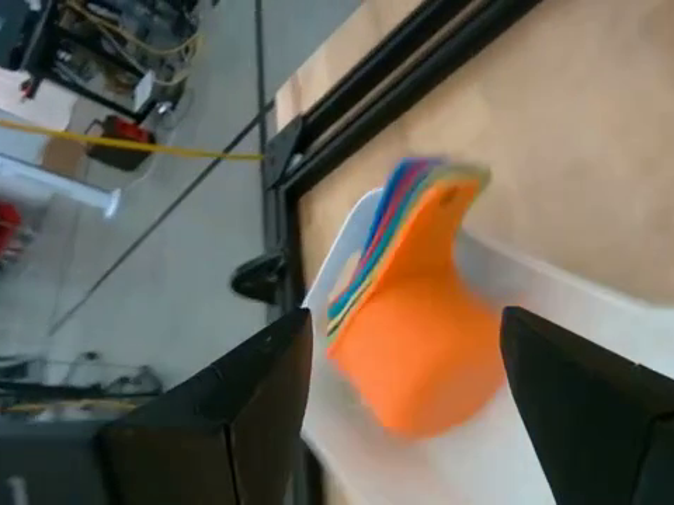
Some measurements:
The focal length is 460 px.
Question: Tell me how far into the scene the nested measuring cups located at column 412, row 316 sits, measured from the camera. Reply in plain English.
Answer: The camera's distance to the nested measuring cups located at column 412, row 316 comes out to 212 millimetres.

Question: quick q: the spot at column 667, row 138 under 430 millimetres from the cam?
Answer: Yes.

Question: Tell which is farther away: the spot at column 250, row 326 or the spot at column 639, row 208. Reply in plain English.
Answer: Of the spot at column 250, row 326 and the spot at column 639, row 208, the camera is farther from the spot at column 250, row 326.

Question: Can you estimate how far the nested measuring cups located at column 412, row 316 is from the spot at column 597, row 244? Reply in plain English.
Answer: Going straight from the spot at column 597, row 244 to the nested measuring cups located at column 412, row 316 covers 105 millimetres.

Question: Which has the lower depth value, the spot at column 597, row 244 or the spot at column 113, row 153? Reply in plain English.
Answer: Weighing the spot at column 597, row 244 against the spot at column 113, row 153 for camera distance, the nearer is the spot at column 597, row 244.

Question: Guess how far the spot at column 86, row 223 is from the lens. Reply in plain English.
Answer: The distance between the lens and the spot at column 86, row 223 is 4612 millimetres.

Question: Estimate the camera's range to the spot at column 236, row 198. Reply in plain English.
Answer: The spot at column 236, row 198 sits 2454 millimetres from the camera.

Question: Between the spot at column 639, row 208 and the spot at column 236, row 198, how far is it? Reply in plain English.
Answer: The 3D distance between the spot at column 236, row 198 and the spot at column 639, row 208 comes to 2355 millimetres.

